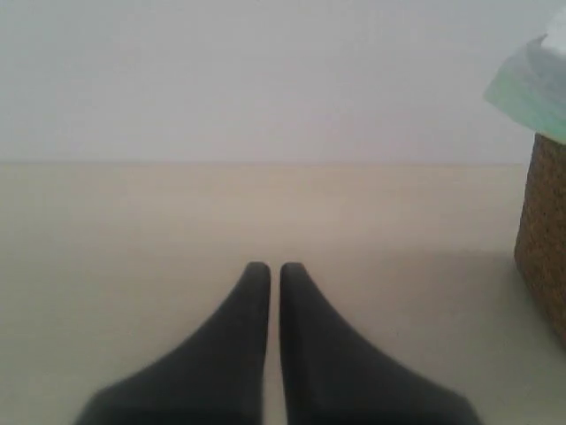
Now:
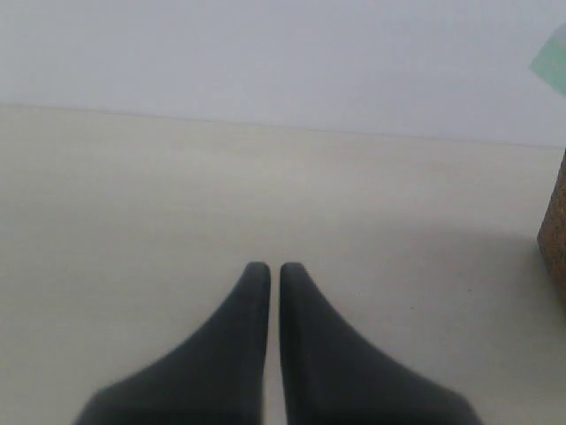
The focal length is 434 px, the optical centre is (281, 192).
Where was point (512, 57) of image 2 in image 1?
[473, 83]
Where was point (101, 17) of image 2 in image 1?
[76, 72]
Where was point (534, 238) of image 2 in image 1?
[512, 255]
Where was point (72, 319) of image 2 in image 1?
[59, 377]
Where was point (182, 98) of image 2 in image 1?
[161, 144]
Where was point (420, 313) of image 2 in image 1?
[406, 340]
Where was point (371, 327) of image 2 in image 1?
hidden
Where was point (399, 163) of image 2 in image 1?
[376, 190]
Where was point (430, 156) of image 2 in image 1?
[406, 181]
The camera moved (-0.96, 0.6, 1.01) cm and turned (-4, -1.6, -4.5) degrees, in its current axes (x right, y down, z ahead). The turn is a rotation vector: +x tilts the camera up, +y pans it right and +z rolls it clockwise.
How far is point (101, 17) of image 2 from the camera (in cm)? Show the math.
Same point in image 1: (76, 72)
Lens distortion: small
With the camera's turn undone = (76, 72) rotated by (4, 1.6, 4.5) degrees = (97, 25)
Disparity in y = 25 - 17 = 8 px, too small to triangulate
Estimated depth ≈ 60.6 cm
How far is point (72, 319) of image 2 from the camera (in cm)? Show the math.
Same point in image 1: (59, 377)
Lens distortion: small
With the camera's turn undone = (59, 377) rotated by (4, 1.6, 4.5) degrees = (67, 323)
Disparity in x = 67 - 72 = -5 px, too small to triangulate
Estimated depth ≈ 35.5 cm
